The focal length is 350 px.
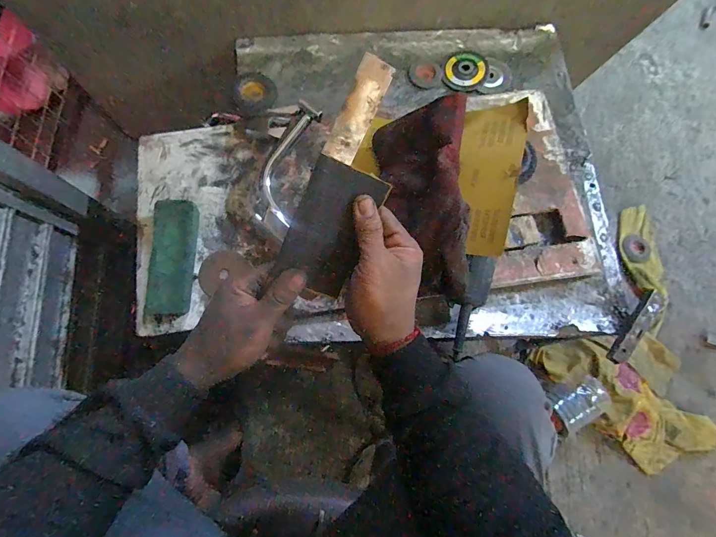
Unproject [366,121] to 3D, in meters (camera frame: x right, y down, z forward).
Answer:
(0.007, -0.115, 0.273)

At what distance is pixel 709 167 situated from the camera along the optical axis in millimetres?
1067

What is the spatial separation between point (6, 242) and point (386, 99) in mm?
709

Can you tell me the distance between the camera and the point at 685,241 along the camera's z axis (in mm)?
994

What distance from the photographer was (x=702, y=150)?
1.078 meters

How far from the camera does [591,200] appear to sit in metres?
0.617

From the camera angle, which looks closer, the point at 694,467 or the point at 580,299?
the point at 580,299

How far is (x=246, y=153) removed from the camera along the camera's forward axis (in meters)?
0.606

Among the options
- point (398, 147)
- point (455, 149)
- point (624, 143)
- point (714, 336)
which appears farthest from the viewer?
point (624, 143)

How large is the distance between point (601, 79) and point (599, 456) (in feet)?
3.695

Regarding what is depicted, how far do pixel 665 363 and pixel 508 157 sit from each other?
79.2 centimetres

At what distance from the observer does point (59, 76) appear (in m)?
0.913

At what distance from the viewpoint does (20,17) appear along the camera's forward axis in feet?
2.487

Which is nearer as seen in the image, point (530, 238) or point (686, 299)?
point (530, 238)

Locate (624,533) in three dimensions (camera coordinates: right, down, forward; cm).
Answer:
(59.2, 59.0, 78.5)

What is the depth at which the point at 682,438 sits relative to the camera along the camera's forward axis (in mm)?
833

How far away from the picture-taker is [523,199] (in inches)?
23.50

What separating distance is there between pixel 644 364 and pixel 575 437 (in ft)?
0.882

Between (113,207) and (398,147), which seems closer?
(398,147)

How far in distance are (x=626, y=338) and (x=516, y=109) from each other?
384 mm

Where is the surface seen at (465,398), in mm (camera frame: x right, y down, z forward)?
(134, 161, 436)

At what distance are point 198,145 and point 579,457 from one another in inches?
41.93

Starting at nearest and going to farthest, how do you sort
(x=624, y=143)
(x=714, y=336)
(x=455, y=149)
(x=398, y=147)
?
(x=455, y=149), (x=398, y=147), (x=714, y=336), (x=624, y=143)
